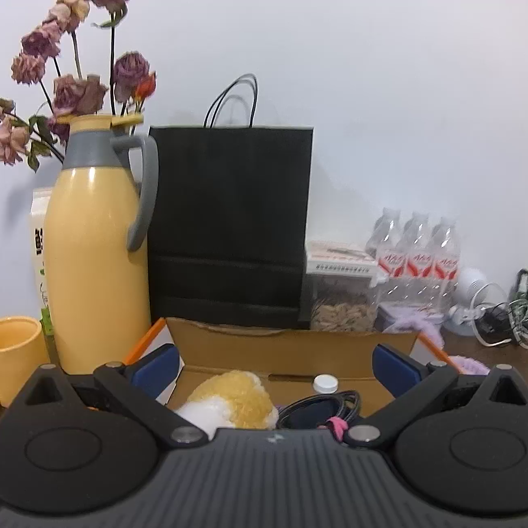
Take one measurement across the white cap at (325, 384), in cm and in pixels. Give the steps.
Actual size ≈ 3.1 cm
Opposite edges: (312, 384), (338, 384)
Apparent size = 338 - 312 = 26 px
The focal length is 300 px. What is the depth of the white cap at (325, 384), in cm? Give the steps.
Depth = focal length × actual size / apparent size = 300 × 3.1 / 26 = 35.8 cm
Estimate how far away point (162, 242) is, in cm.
43.6
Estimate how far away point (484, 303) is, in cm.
53.2
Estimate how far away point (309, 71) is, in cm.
47.3
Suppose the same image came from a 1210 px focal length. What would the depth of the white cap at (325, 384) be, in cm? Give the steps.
Depth = focal length × actual size / apparent size = 1210 × 3.1 / 26 = 144.3 cm
